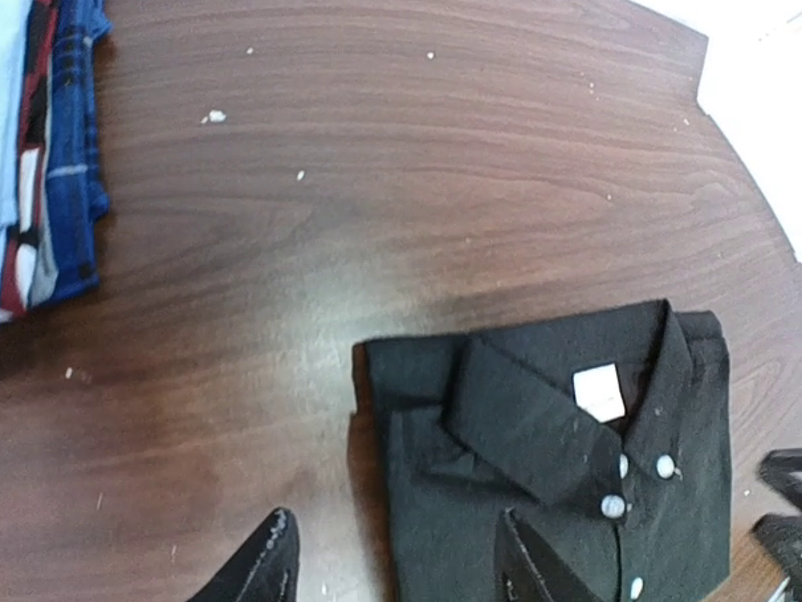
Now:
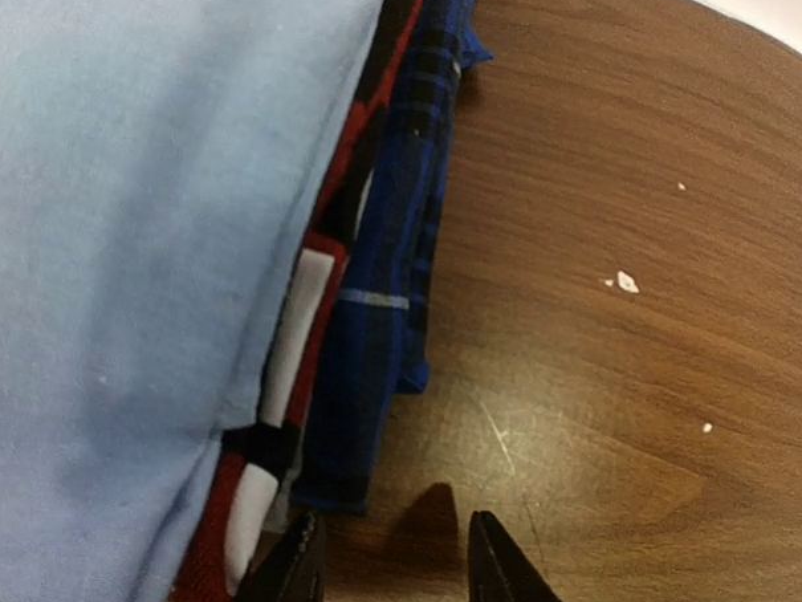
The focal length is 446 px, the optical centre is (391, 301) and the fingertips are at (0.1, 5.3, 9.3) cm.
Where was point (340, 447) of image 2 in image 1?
[70, 248]
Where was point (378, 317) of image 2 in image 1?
[71, 179]
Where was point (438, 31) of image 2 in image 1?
[71, 25]
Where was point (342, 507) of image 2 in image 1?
[84, 284]
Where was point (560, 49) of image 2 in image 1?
[161, 1]
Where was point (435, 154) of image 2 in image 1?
[82, 91]
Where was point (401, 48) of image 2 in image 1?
[48, 43]
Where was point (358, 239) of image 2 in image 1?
[50, 145]
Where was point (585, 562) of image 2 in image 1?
[242, 276]
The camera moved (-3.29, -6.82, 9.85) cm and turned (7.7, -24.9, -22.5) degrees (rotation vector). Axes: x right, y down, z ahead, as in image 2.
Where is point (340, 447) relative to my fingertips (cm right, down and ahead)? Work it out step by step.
Match in image 1: (70, 248)
Lens distortion: too large to triangulate
Depth by eye ≈ 10.1 cm
Right of the camera = (x − centre x) × depth / focal length = (340 − 391) × 10.1 / 446 = -1.2 cm
Down from the camera = (y − centre y) × depth / focal length = (447 − 301) × 10.1 / 446 = 3.3 cm
Offset = (right, down, depth) − fingertips = (-1.2, 3.3, 10.1) − (0.1, 5.3, 9.3) = (-1.3, -2.0, 0.8) cm
Between the fingers? maybe
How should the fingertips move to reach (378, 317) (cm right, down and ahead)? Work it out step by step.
Match in image 1: (71, 179)
Lens distortion: too large to triangulate
Depth by eye ≈ 10.4 cm
Right of the camera = (x − centre x) × depth / focal length = (378 − 391) × 10.4 / 446 = -0.3 cm
Down from the camera = (y − centre y) × depth / focal length = (317 − 301) × 10.4 / 446 = 0.4 cm
Offset = (right, down, depth) − fingertips = (-0.3, 0.4, 10.4) − (0.1, 5.3, 9.3) = (-0.4, -4.9, 1.1) cm
Between the fingers? no
